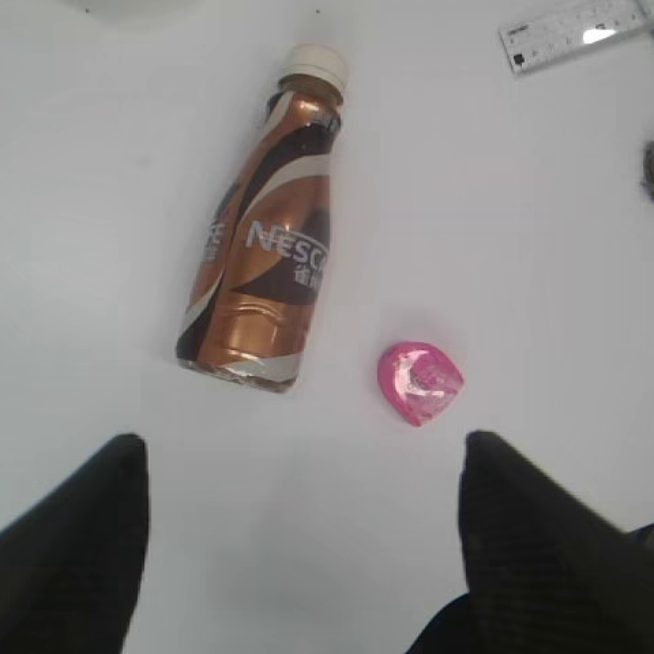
The brown coffee bottle width? A rough figure will do.
5 cm
How long is the brown coffee bottle from one end to the other? A rough figure will do.
16 cm
Estimate the distance from the camera to the brown coffee bottle. A rough figure will do.
29 cm
